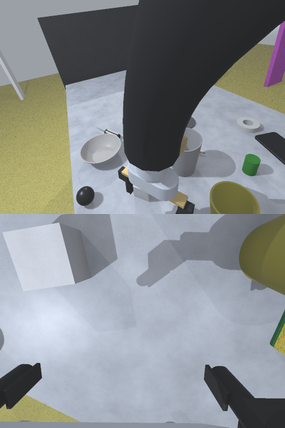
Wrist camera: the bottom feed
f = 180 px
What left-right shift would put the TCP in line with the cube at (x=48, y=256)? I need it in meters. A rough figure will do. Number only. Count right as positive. -0.06
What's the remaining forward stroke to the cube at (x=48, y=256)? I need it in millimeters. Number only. 44
